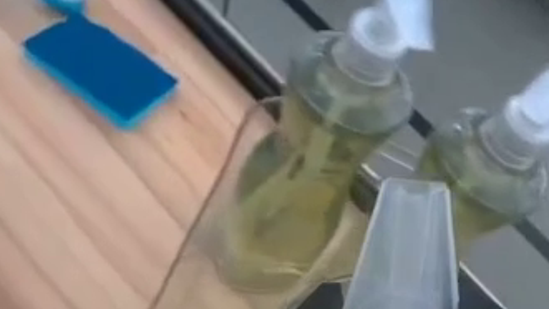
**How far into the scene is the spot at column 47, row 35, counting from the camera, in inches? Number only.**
18.4

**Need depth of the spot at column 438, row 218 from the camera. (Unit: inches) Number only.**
3.9

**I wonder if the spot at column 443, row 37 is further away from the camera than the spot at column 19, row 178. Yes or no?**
Yes

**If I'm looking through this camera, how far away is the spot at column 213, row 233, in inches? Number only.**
16.2

